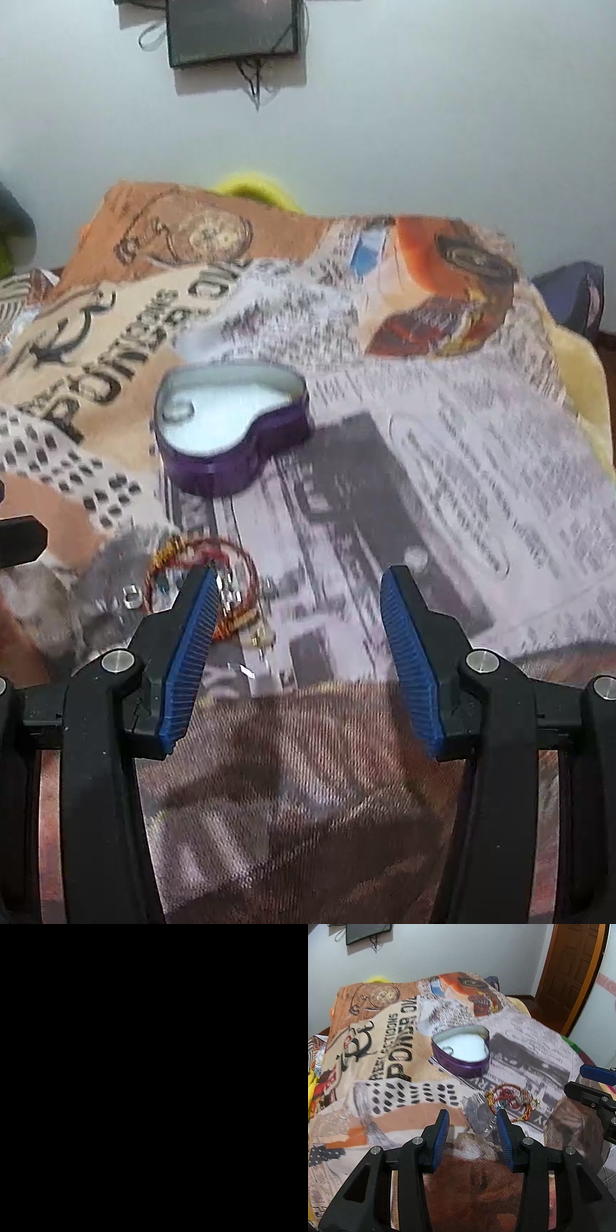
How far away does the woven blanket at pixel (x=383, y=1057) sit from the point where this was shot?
21.9 cm
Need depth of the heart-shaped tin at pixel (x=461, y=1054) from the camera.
22.7 cm
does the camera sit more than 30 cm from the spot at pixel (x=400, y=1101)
nope
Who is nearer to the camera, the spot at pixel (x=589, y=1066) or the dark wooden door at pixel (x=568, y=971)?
the spot at pixel (x=589, y=1066)
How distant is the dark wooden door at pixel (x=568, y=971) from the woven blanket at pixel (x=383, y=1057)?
206.9 cm
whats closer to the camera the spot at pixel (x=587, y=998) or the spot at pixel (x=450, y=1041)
the spot at pixel (x=450, y=1041)
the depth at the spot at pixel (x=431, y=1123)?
14.8 cm
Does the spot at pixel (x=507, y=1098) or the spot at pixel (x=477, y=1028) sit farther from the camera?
the spot at pixel (x=477, y=1028)
